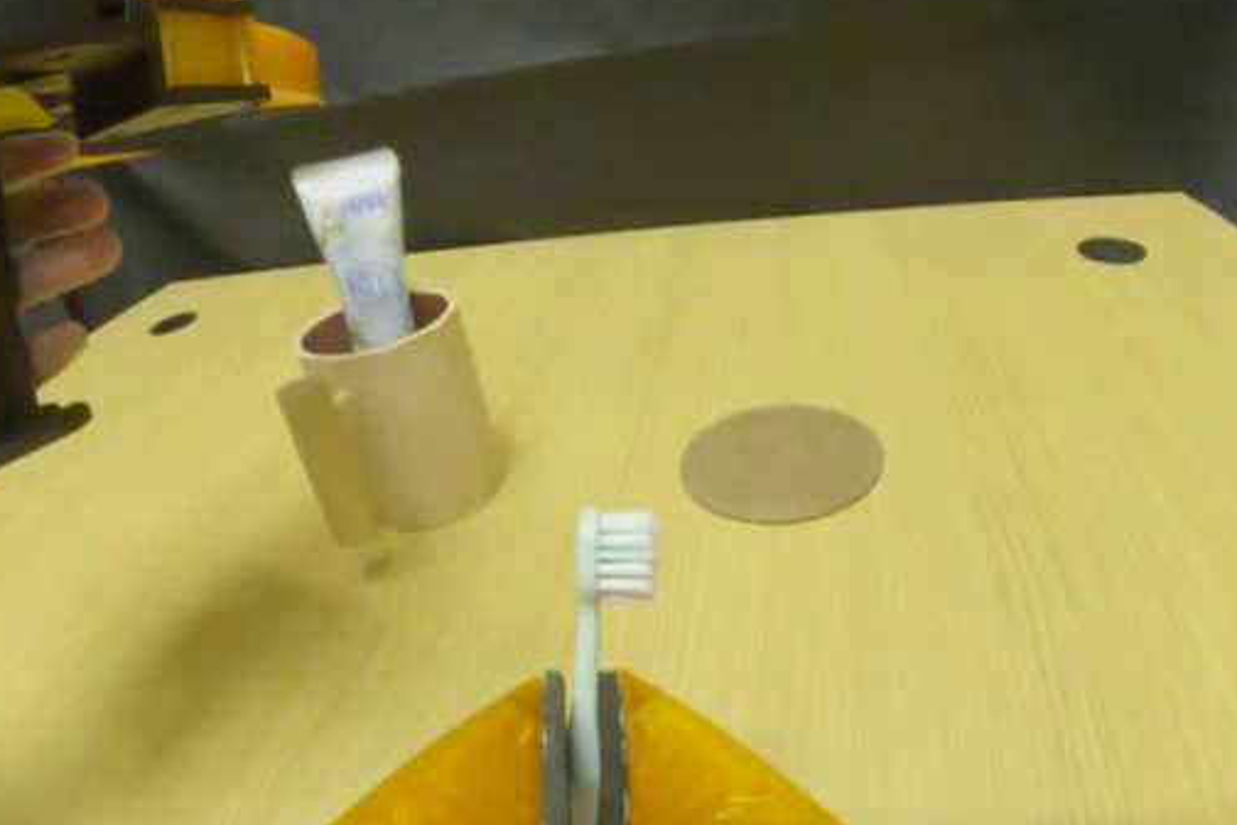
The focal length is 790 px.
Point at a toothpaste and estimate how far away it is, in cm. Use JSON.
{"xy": [362, 249], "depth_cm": 31.0}
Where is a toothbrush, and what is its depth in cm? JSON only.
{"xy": [595, 558], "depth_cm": 15.6}
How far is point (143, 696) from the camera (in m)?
0.259
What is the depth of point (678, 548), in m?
0.305
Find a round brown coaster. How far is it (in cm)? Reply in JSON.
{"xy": [781, 465], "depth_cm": 34.4}
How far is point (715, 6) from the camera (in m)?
0.612
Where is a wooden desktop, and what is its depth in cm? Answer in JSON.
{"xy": [1110, 612], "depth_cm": 21.5}
